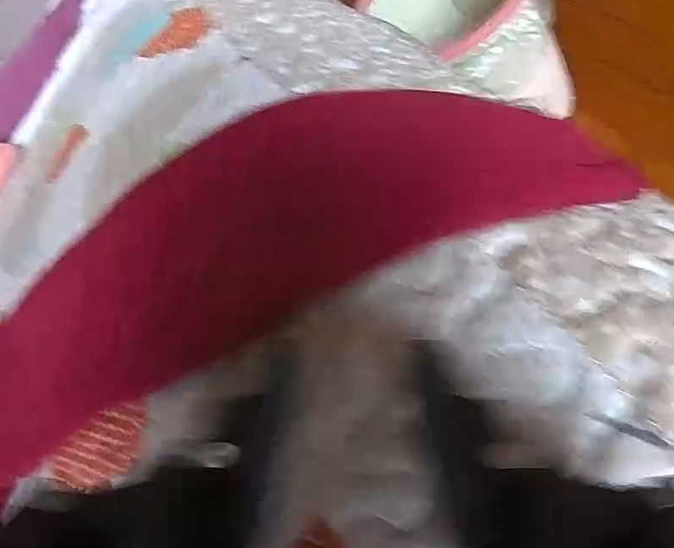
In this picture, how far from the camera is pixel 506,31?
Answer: 46.7 centimetres
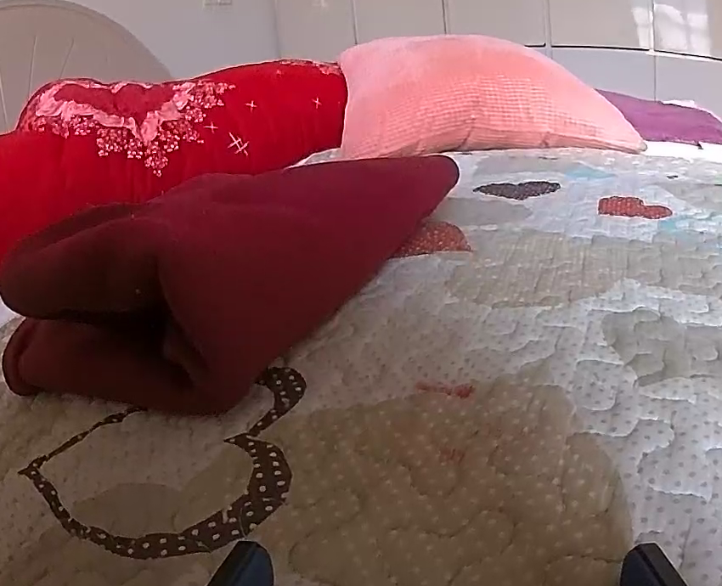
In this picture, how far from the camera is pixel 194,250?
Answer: 16.8 centimetres
